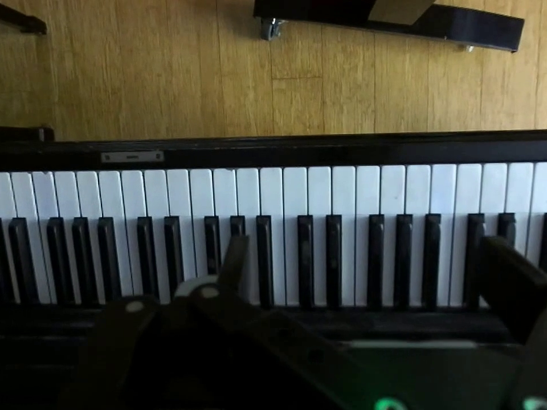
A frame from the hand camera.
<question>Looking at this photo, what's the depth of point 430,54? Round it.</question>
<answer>1.07 m</answer>
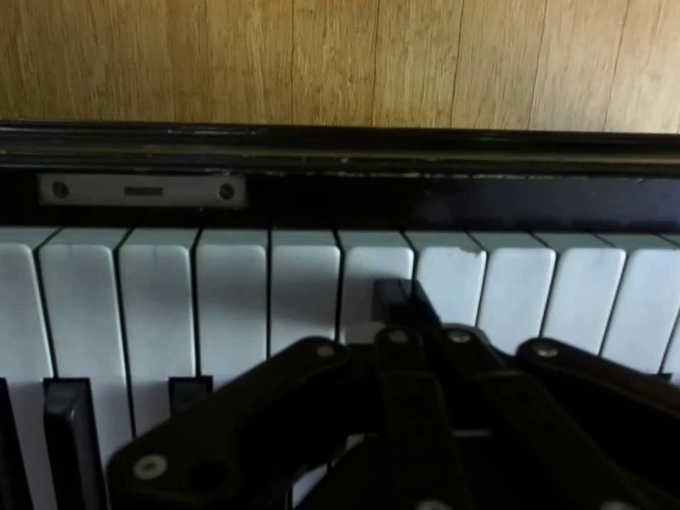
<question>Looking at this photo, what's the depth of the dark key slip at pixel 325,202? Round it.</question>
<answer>0.18 m</answer>
